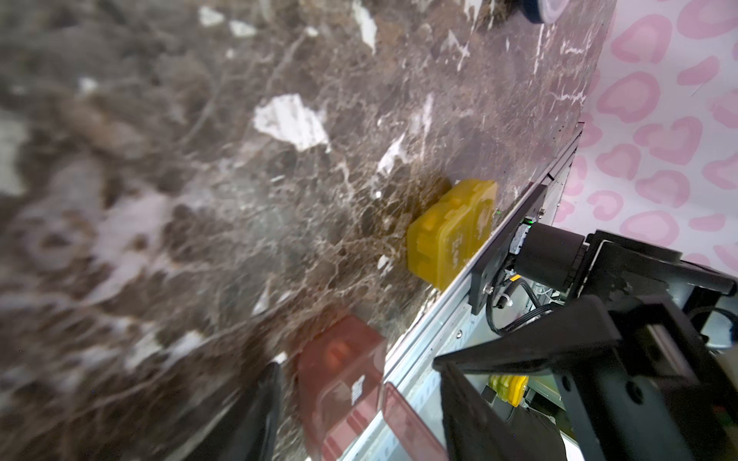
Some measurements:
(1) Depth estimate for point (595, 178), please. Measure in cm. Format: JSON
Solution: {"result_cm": 50.1}
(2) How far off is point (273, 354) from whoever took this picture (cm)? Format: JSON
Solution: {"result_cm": 10.0}
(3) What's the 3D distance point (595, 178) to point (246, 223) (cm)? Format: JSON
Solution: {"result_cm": 65.8}
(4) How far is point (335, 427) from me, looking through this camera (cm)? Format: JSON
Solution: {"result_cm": 10.6}
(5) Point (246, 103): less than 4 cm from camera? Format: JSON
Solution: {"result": false}
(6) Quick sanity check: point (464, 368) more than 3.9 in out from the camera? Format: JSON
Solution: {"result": true}
